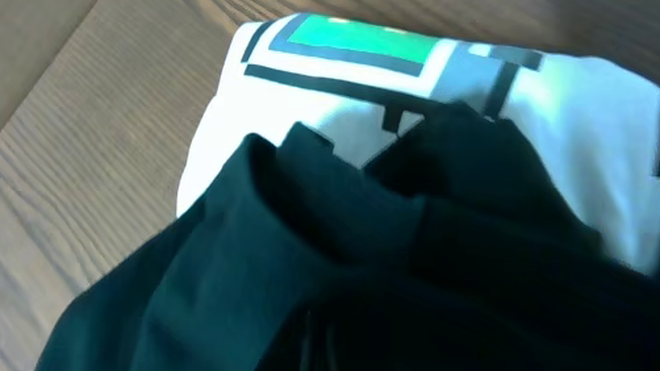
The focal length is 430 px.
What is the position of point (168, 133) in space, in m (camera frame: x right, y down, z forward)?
(-0.101, -0.033, 0.264)

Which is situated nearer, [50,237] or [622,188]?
[622,188]

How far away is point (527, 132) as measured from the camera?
0.15m

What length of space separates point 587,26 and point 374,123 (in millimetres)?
132

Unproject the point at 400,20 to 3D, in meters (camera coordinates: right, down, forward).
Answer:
(0.039, -0.092, 0.237)

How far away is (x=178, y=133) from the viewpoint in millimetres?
262

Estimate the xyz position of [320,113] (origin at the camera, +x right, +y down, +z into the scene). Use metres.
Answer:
(-0.004, -0.028, 0.167)

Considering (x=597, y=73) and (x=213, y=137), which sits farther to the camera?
(x=213, y=137)

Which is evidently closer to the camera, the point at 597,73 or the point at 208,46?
the point at 597,73

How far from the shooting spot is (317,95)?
0.17 metres

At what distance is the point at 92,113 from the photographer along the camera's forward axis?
0.927 feet

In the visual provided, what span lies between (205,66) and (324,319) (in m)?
0.22

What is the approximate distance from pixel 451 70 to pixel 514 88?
0.074 feet

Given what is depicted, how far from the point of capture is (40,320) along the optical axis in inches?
10.46

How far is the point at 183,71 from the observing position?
0.882 ft

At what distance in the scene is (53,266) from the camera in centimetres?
27.0

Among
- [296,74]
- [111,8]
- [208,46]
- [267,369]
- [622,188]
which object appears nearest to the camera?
[267,369]

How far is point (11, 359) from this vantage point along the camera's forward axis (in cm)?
26.8

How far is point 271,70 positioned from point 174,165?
11.4 centimetres

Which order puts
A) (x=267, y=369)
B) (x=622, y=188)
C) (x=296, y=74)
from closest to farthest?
(x=267, y=369) → (x=622, y=188) → (x=296, y=74)

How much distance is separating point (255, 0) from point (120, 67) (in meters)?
0.10

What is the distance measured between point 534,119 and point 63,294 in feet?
0.92

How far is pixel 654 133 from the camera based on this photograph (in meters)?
0.14
